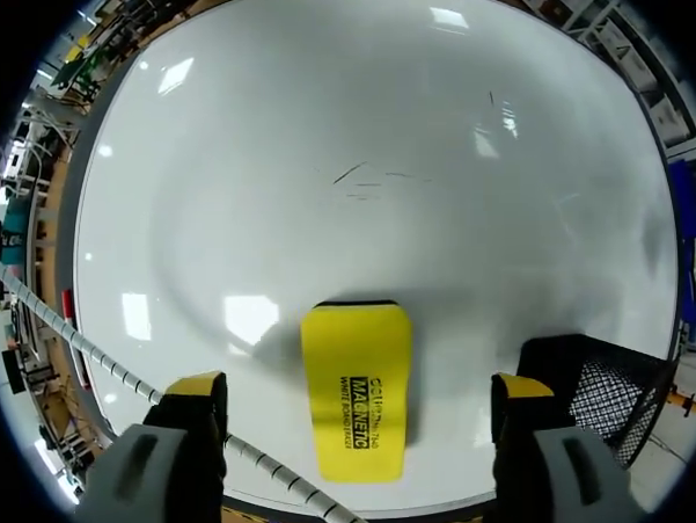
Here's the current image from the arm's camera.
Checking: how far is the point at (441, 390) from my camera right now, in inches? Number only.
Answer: 4.9
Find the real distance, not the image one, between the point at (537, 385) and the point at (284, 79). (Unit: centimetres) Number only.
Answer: 23.0
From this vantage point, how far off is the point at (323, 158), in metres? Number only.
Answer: 0.134
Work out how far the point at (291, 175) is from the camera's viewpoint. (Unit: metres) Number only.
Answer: 0.135
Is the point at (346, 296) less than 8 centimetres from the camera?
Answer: no
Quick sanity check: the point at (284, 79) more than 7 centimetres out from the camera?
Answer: yes
